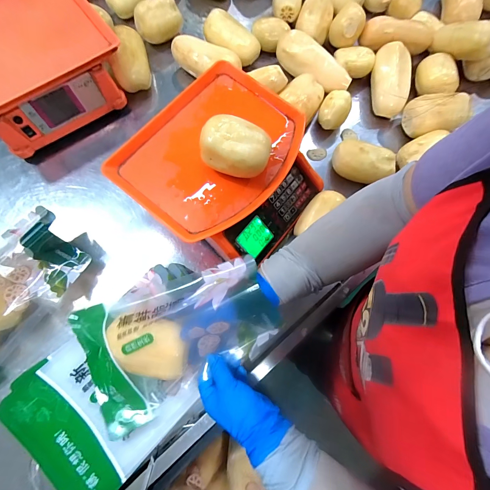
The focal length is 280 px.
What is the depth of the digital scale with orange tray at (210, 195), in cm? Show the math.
Opposite edges: (155, 114), (291, 230)
Actual size: about 30.4 cm
Size in pixels = sqrt((291 - 155)^2 + (230 - 114)^2) = 179 px
Depth = focal length * actual size / size in pixels = 280 * 30.4 / 179 = 47.6 cm
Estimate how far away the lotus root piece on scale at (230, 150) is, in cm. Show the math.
Opposite edges: (199, 146), (271, 146)
Actual size: about 10.7 cm
Size in pixels = 271 - 199 = 72 px
Depth = focal length * actual size / size in pixels = 280 * 10.7 / 72 = 41.6 cm
